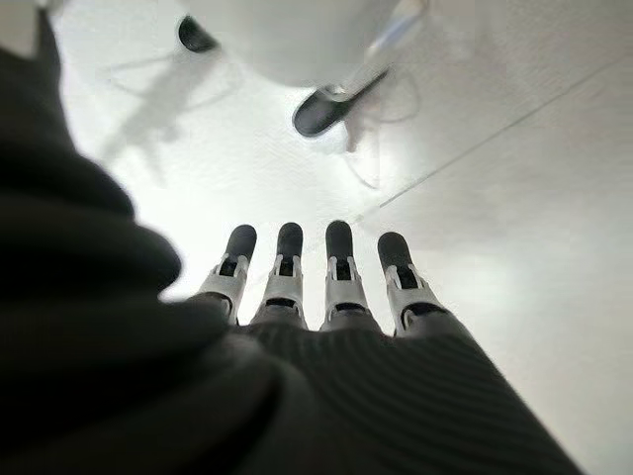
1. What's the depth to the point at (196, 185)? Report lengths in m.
0.58
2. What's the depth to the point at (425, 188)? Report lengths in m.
0.51
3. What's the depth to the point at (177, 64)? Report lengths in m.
0.54
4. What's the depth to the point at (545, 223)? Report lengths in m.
0.50
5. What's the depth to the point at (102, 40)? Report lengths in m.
0.54
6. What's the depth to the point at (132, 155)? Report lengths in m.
0.58
